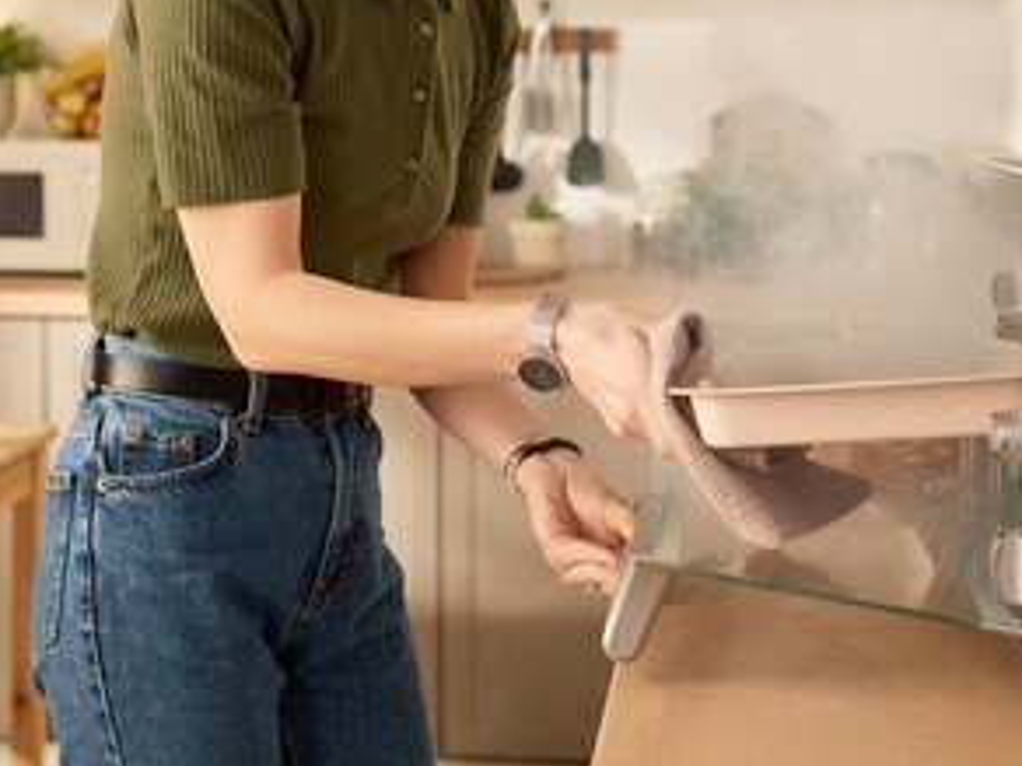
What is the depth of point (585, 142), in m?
4.578
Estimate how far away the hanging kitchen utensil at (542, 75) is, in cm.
460.9
